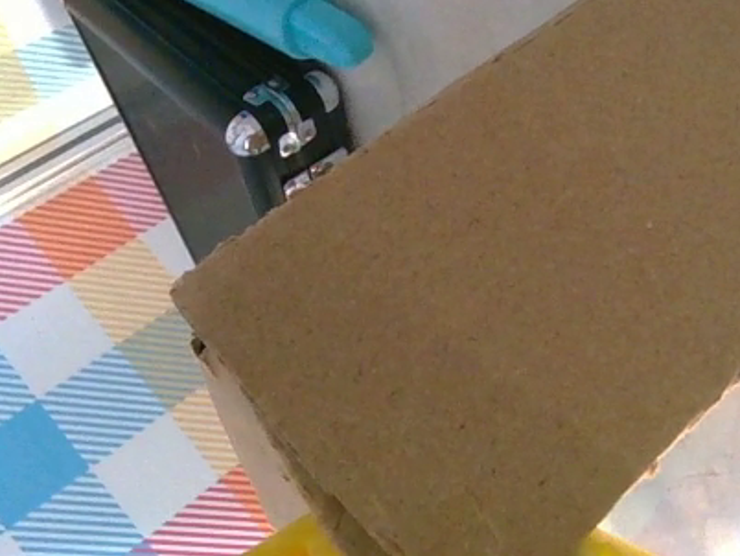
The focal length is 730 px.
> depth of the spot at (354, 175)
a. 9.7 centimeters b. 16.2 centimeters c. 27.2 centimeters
a
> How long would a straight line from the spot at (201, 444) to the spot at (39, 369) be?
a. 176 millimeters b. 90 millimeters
a
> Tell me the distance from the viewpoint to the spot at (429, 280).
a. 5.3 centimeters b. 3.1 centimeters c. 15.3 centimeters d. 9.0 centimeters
d
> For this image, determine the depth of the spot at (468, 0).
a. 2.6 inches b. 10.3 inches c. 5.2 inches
b
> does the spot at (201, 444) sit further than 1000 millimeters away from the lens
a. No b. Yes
a
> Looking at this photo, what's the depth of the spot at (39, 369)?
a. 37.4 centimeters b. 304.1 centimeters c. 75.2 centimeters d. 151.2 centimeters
c
